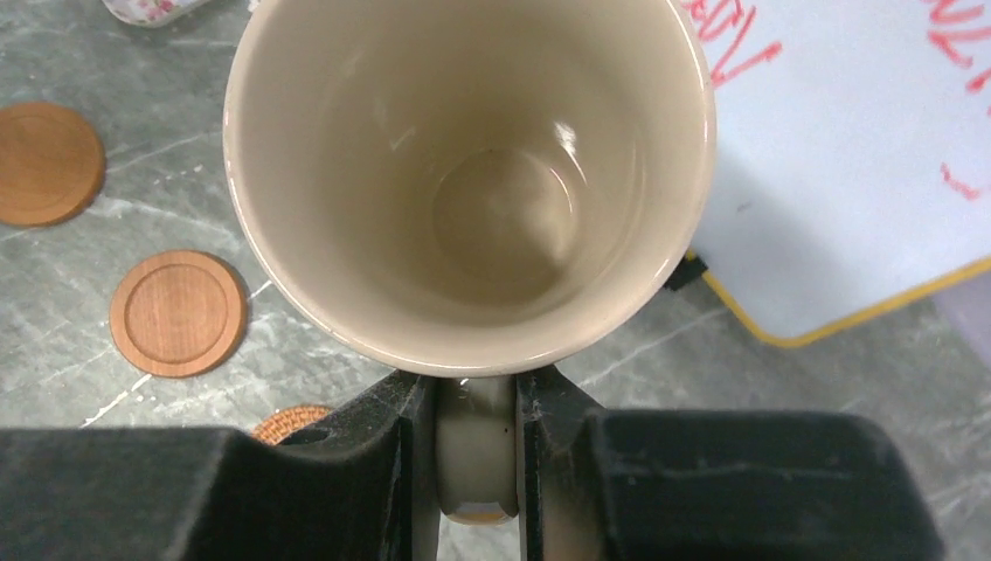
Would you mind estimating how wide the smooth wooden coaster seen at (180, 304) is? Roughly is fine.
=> approximately 9 cm
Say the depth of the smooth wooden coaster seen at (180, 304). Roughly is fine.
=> approximately 35 cm
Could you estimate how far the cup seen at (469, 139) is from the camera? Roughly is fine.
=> approximately 16 cm
